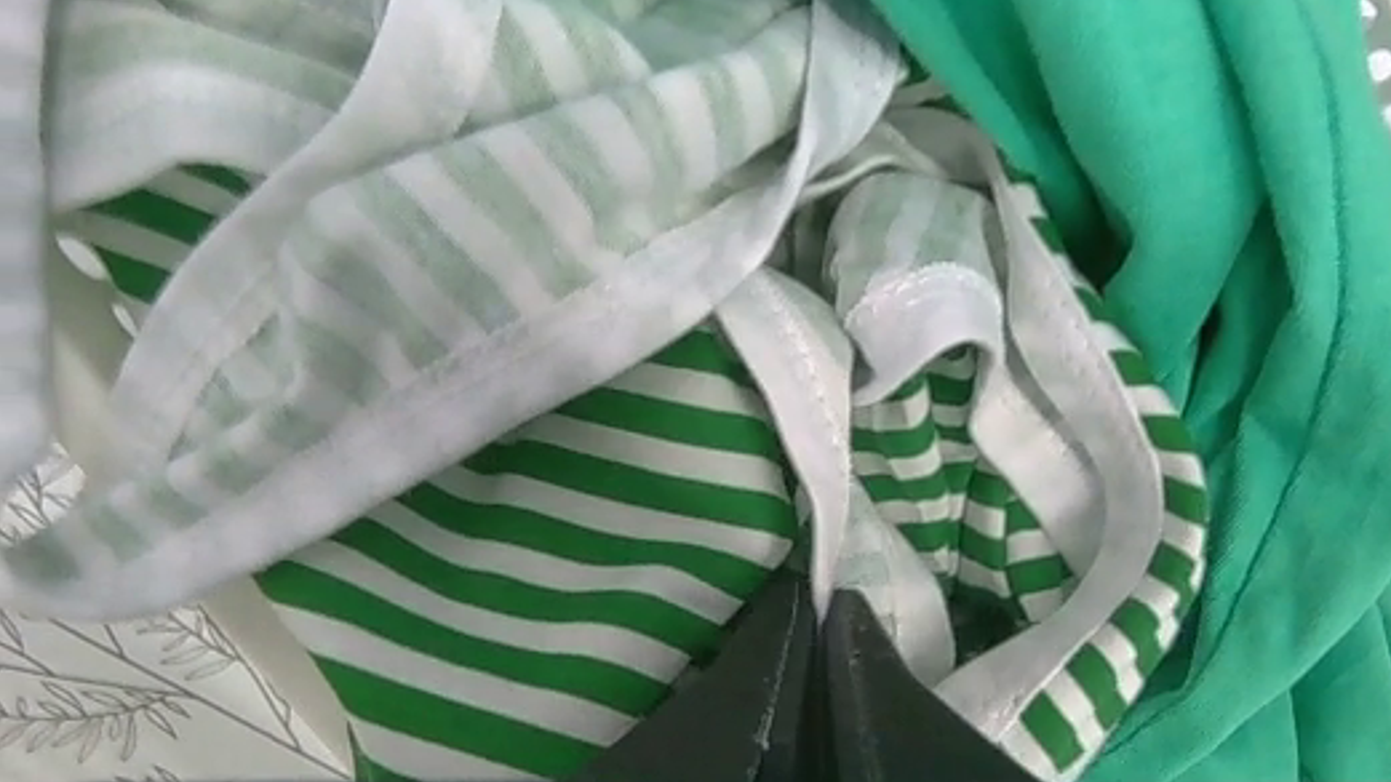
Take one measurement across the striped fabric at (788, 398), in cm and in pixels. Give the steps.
Actual size: about 13.2 cm
Opposite edges: (134, 325), (1187, 443)
Size in pixels = sqrt((1187 - 134)^2 + (443 - 325)^2) = 1060 px
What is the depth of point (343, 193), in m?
0.113
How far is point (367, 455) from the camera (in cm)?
11.9
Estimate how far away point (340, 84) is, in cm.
12.2
